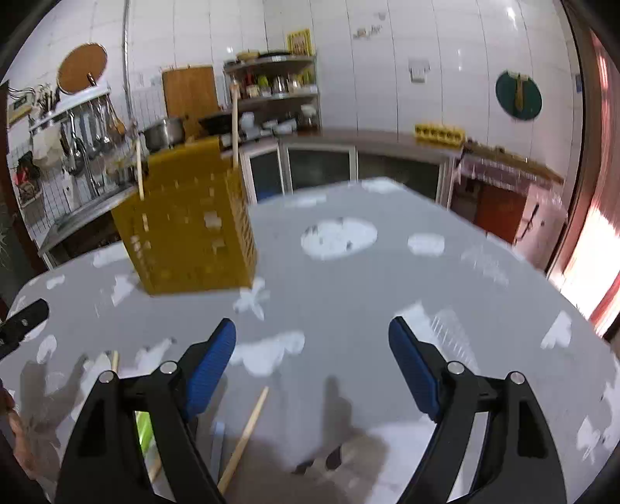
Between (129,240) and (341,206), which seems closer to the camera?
(129,240)

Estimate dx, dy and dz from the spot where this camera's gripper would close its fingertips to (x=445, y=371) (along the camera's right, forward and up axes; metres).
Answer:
(0.046, -0.063, -0.004)

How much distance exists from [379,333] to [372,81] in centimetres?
181.0

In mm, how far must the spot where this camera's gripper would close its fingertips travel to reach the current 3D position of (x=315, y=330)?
93

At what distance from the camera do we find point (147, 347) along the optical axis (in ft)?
0.647

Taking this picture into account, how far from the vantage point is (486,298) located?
0.215 metres

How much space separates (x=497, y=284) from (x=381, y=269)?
15.6 cm

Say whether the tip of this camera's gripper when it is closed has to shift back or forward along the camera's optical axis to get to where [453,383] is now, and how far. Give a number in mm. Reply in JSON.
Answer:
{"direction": "back", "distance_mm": 68}

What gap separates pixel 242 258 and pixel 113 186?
1457 millimetres

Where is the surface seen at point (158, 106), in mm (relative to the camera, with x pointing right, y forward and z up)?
(-1045, 1150, 1013)

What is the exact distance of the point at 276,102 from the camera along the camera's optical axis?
1.751 m

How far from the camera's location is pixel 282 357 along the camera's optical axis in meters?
0.193

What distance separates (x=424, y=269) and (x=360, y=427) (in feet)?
0.660

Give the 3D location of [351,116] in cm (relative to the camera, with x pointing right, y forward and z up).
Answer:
(31.9, 162.8, 107.7)

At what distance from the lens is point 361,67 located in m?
1.339

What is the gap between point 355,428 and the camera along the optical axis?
0.446ft

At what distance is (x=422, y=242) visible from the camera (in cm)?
32.0

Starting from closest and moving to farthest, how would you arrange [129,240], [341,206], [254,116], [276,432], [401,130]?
[276,432] < [129,240] < [341,206] < [401,130] < [254,116]

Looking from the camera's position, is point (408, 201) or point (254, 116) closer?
point (408, 201)

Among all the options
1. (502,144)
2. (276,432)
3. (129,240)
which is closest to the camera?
(276,432)

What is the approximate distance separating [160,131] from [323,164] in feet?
3.241

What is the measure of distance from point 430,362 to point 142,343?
10.57 inches

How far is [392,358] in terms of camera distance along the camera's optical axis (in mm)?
181

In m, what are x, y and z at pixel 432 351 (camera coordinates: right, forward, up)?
(0.047, 0.079, -0.038)

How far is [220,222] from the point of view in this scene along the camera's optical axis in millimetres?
226

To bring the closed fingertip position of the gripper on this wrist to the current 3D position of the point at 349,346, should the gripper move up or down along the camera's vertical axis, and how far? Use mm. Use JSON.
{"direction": "down", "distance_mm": 44}
